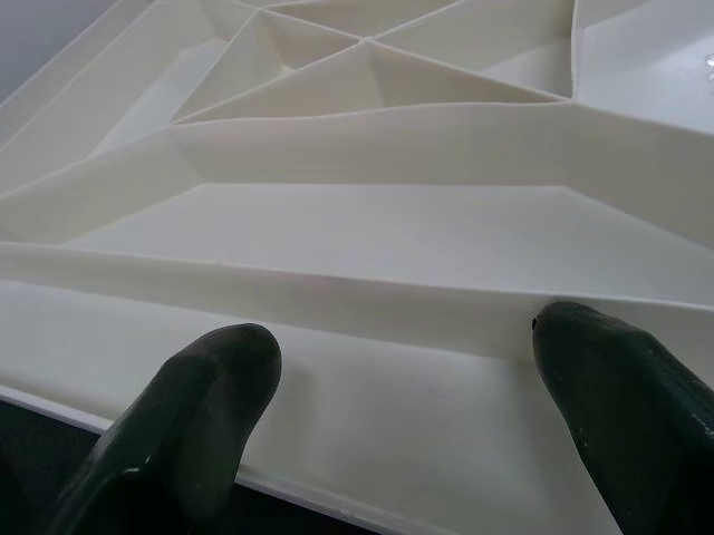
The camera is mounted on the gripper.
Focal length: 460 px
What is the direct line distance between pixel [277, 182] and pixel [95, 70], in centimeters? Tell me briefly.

Approximately 14.3 centimeters.

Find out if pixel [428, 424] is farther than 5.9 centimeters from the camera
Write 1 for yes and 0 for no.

1

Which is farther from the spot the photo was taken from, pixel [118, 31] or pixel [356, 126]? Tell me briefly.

Pixel [118, 31], by depth.

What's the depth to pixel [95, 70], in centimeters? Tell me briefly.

Somewhere near 24.2 centimeters.

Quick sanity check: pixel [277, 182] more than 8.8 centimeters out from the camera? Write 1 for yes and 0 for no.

1

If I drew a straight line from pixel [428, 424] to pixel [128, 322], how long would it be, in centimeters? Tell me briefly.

Roughly 10.8 centimeters in a straight line.

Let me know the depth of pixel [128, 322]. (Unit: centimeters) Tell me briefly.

15.5 centimeters from the camera.

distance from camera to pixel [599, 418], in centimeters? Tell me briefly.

Depth: 7.3 centimeters.

